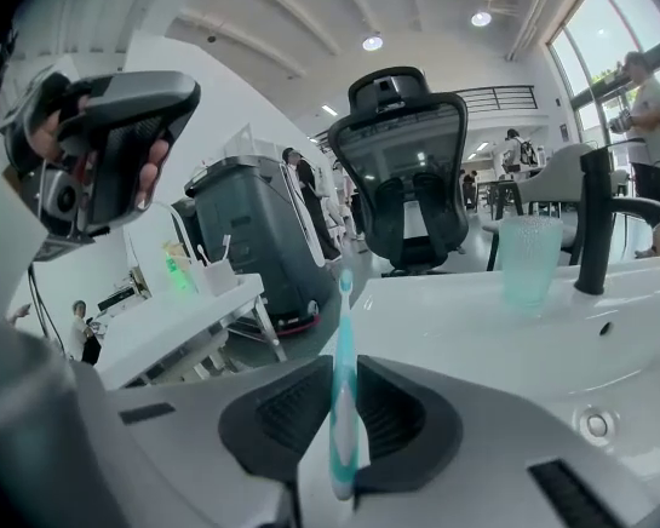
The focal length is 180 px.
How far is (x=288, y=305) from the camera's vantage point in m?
1.02

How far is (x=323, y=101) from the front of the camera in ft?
14.47

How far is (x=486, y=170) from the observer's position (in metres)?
3.68

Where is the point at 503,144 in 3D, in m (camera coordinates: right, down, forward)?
(4.631, -3.346, 3.149)

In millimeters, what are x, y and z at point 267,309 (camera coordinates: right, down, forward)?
(-368, 261, 1024)

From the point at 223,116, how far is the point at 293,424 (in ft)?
10.11

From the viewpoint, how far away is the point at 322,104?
453.5cm

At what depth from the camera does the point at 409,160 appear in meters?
0.60

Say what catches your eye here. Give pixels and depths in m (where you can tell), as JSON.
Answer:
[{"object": "white sink counter", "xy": [470, 325], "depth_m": 0.166}, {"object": "black faucet", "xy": [594, 222]}, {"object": "teal-and-white toothbrush", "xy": [345, 374]}, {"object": "translucent teal cup", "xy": [528, 258]}]

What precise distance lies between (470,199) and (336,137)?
4.98 m

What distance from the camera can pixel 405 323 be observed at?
0.671 ft

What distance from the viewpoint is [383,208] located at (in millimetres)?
769

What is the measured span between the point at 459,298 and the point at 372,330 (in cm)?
13.1

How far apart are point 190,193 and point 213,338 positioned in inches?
37.36

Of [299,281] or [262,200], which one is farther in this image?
[299,281]

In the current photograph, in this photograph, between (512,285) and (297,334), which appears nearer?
(512,285)

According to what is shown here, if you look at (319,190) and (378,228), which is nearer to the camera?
(378,228)

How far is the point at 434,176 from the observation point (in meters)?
0.61
